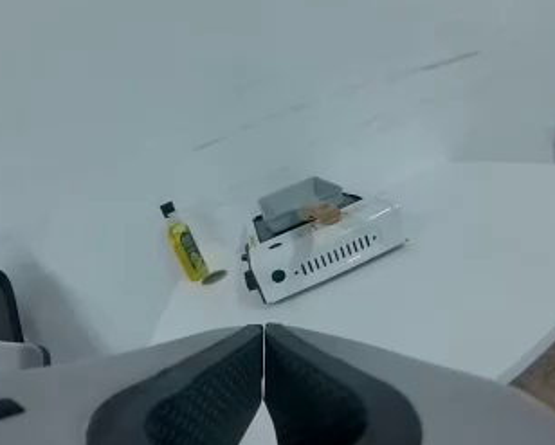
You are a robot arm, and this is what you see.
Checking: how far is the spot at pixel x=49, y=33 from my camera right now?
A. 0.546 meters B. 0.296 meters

A. 0.546 meters

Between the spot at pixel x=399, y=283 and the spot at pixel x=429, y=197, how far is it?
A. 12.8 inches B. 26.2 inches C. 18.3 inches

A. 12.8 inches

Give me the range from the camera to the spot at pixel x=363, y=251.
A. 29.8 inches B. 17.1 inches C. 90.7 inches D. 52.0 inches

B. 17.1 inches

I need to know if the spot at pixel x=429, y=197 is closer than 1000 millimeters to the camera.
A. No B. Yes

B. Yes

